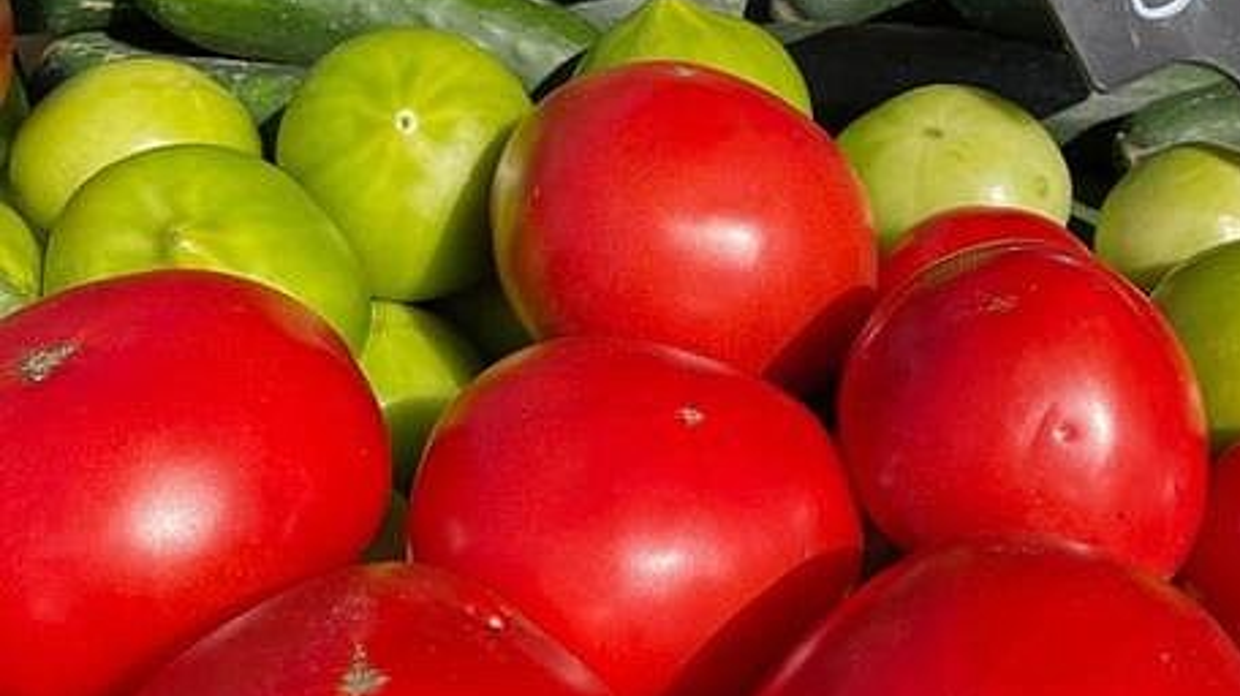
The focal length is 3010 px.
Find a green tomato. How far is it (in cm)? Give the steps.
Position in the image: (208, 229)
Edge pixels: (69, 205), (360, 265)
Size in pixels = √((360 - 69)² + (265 - 205)²) = 297 px
Physical size ≈ 7.2 cm
Depth = focal length × physical size / size in pixels = 3010 × 7.2 / 297 = 73.0 cm
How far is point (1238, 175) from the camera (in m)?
0.81
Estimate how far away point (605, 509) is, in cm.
61.2
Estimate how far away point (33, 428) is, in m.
0.61
